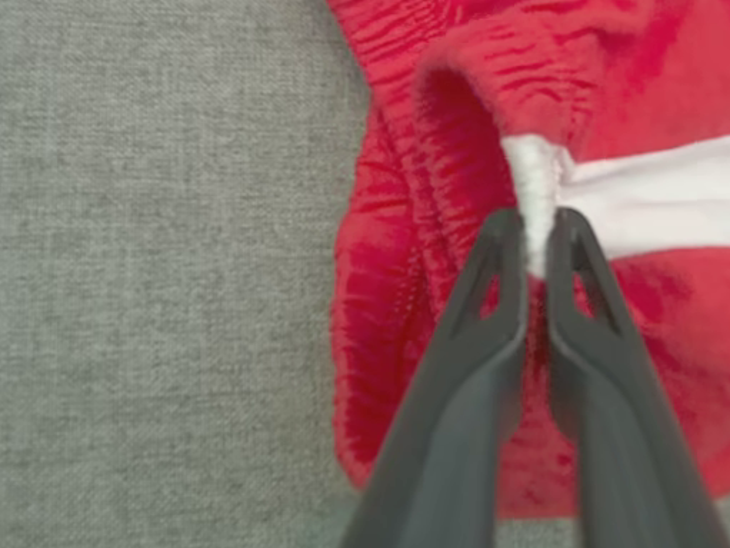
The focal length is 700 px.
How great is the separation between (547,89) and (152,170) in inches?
3.15

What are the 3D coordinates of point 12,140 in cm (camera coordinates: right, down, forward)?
(-6.6, -2.6, 14.5)

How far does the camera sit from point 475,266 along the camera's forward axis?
0.091 m

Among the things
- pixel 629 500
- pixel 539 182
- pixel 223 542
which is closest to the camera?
pixel 629 500

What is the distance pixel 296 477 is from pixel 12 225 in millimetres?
69

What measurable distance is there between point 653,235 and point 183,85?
99 millimetres

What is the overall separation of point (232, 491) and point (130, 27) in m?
0.094

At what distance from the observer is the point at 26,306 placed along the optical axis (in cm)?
13.9

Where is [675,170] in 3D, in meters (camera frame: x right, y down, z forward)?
(0.058, -0.019, 0.122)

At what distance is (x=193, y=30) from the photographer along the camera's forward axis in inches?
5.97

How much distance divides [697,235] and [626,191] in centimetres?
1.5

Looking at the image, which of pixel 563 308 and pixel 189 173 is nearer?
pixel 563 308

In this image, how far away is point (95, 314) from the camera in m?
0.139

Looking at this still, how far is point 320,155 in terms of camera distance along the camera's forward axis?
0.147 m

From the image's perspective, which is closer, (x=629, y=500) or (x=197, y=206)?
(x=629, y=500)

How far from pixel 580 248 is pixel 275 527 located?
78 millimetres

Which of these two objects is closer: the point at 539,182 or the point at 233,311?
the point at 539,182

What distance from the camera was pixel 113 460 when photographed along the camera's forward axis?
0.444 feet

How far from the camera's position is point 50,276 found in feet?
0.459

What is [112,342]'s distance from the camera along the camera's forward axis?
0.139 m

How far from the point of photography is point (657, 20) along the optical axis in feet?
0.385

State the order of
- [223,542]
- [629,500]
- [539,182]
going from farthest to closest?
1. [223,542]
2. [539,182]
3. [629,500]

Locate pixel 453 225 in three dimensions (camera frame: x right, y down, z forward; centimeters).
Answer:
(1.6, -0.9, 12.2)
